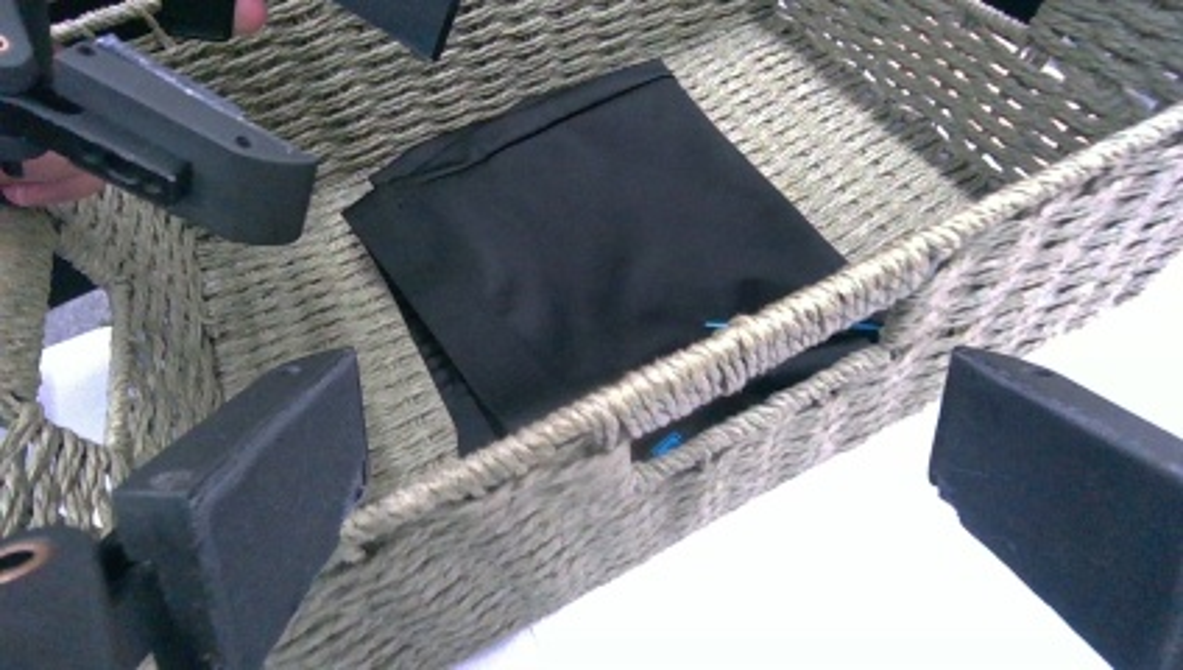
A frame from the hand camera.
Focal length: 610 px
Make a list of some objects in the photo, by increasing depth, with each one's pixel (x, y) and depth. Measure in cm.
folded black cloth: [562, 244]; 27.0 cm
woven wicker basket: [991, 180]; 28.5 cm

